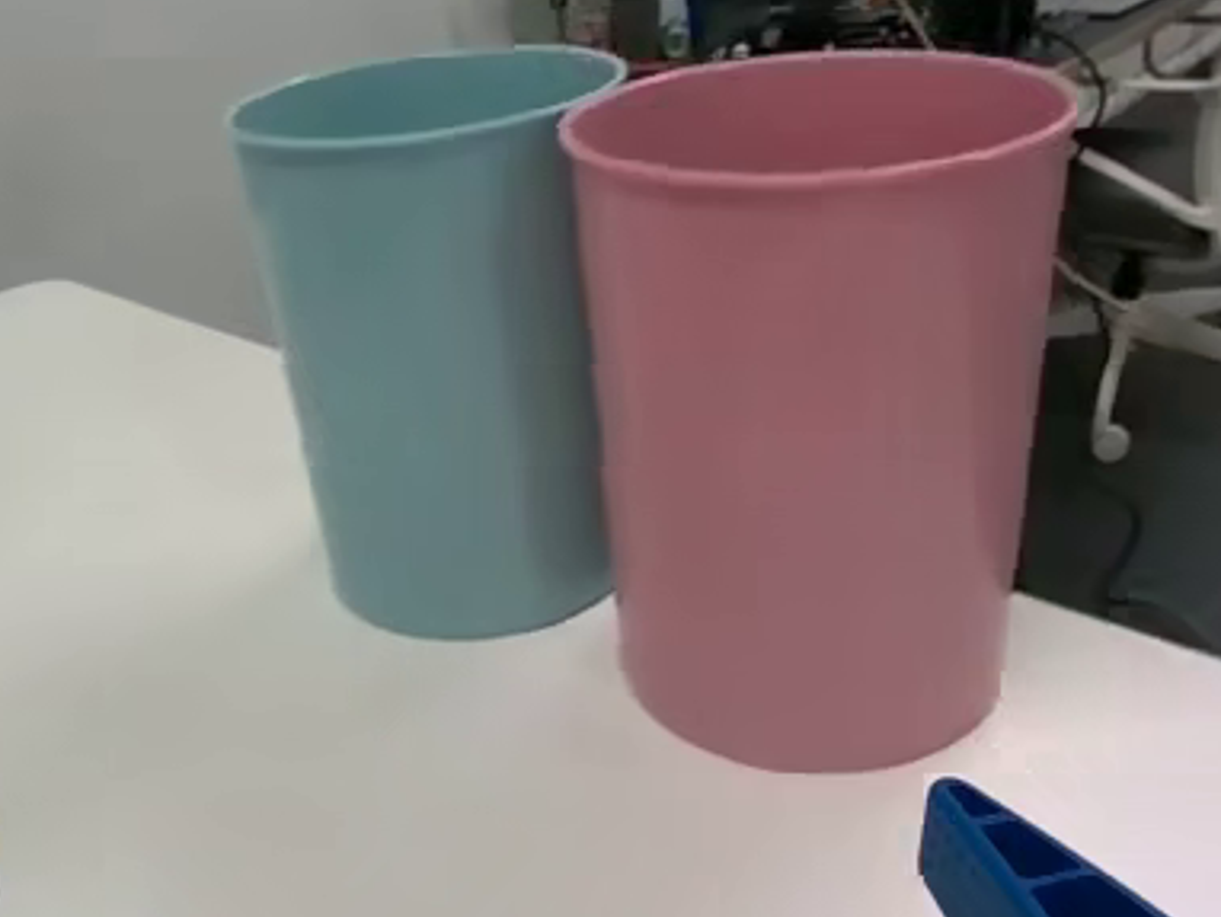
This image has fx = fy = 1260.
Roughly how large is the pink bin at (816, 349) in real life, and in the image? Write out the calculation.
Real size ≈ 26.4 cm
Edges: (818, 59), (818, 768)
Size in pixels = 768 - 59 = 709 px
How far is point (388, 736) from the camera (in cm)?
49.8
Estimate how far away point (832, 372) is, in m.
0.372
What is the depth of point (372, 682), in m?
0.531
